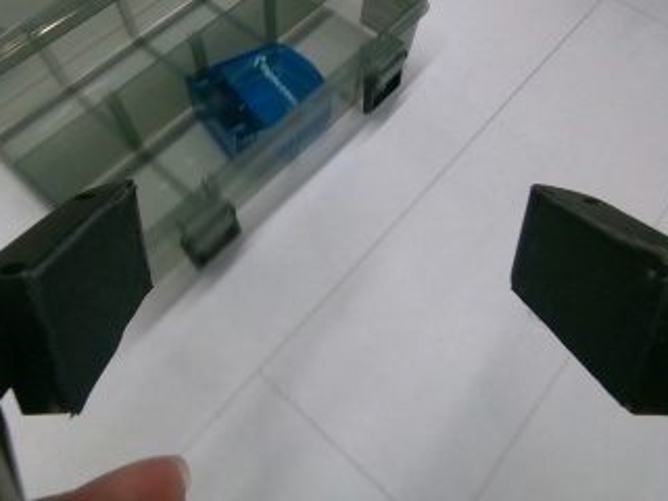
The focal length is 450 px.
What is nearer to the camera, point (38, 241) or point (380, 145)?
point (38, 241)

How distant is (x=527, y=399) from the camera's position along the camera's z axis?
7.45 inches

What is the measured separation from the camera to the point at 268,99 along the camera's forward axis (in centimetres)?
21.5

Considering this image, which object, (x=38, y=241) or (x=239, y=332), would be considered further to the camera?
(x=239, y=332)

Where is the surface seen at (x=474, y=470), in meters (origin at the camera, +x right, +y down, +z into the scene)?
(0.054, 0.084, 0.177)

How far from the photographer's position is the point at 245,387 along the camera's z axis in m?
0.18

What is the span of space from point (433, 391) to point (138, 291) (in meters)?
0.14

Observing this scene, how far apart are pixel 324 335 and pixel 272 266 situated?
0.04 meters

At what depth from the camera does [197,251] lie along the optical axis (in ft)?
0.60

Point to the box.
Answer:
(67, 115)

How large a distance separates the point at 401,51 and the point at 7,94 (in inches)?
8.10

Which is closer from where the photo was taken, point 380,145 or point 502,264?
point 502,264

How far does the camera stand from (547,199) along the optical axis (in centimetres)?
9.1

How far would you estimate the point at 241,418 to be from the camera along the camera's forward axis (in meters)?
0.18

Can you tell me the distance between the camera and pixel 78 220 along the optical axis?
0.247ft

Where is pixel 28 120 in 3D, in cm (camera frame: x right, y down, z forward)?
(-16.1, -6.9, 22.5)

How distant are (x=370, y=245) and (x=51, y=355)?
160 mm

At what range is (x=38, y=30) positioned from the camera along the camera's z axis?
215mm
